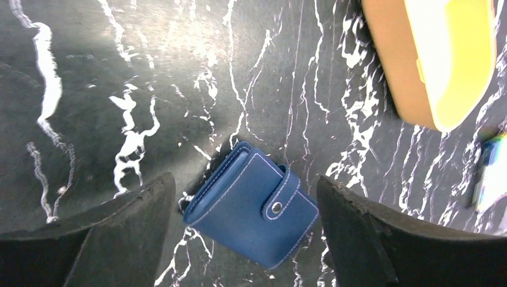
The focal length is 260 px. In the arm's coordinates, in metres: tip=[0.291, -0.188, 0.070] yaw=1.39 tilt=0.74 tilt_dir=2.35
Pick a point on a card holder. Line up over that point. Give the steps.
Card holder: at (252, 209)
Spot straight below the gripper: (213, 151)
Offset right in the picture ≈ 0.023 m
Offset up in the picture ≈ -0.045 m
Picture right, in the arm's axes = (cos(yaw), sin(yaw)) = (cos(1.39), sin(1.39)) = (0.180, 0.984)
Picture up, in the arm's axes = (-sin(yaw), cos(yaw)) = (-0.984, 0.180)
Move = offset right · picture right + offset up · picture up = 0.023 · (0.180, 0.984) + (-0.045) · (-0.984, 0.180) = (0.048, 0.015) m
Target = tip + move = (0.291, -0.188) + (0.048, 0.015) = (0.339, -0.173) m
Length of the move = √(0.048² + 0.015²) = 0.050 m
Already lined up (within 0.02 m)? 0.050 ≥ 0.02, so no
